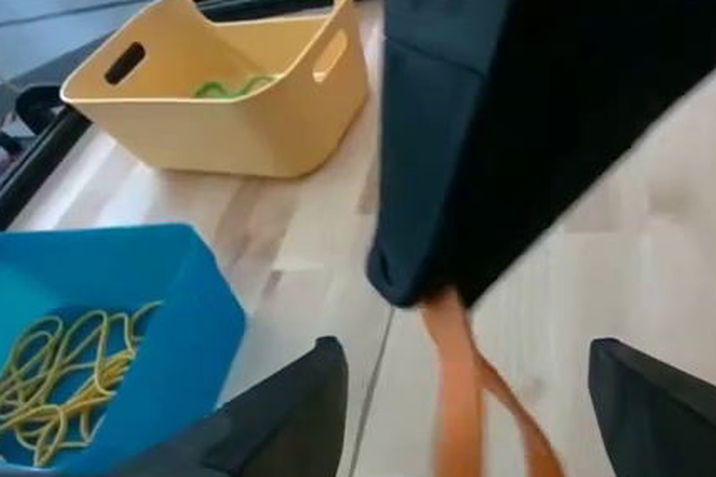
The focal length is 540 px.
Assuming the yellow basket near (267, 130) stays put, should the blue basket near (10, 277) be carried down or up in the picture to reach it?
up

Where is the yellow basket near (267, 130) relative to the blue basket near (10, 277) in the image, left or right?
right

